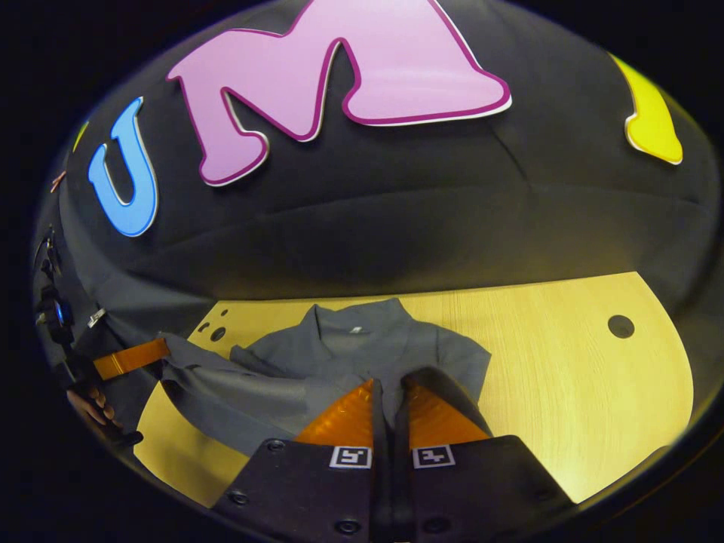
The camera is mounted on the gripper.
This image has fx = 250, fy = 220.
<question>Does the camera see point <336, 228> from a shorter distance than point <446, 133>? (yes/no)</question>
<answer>No.</answer>
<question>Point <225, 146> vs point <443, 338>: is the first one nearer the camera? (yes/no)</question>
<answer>Yes.</answer>
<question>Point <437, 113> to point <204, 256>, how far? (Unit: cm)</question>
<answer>46.6 cm.</answer>
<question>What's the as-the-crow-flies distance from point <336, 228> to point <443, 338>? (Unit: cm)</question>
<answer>23.5 cm.</answer>
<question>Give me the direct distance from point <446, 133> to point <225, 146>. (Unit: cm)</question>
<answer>24.3 cm.</answer>
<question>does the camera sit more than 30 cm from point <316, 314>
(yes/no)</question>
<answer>Yes.</answer>
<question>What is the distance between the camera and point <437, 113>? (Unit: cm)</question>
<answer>16.7 cm.</answer>
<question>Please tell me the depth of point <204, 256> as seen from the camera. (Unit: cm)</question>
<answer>40.7 cm.</answer>
